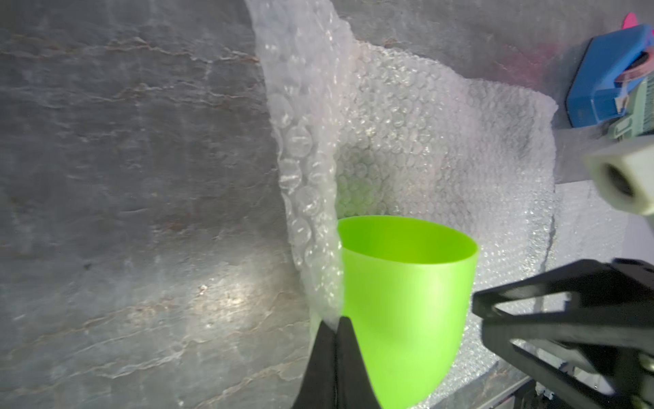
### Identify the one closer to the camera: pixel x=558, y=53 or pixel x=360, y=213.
pixel x=360, y=213

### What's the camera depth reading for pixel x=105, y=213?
11.1 centimeters

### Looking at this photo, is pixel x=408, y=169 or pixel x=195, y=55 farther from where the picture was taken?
pixel x=408, y=169

